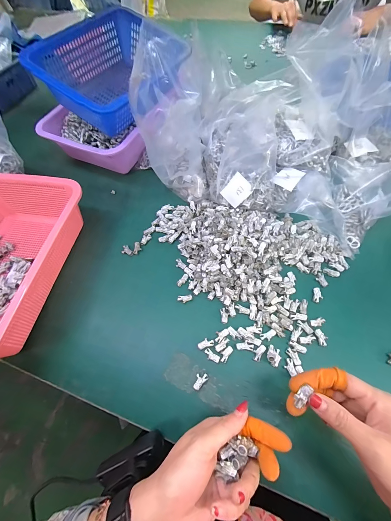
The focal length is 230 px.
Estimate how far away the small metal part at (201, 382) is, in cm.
29.2
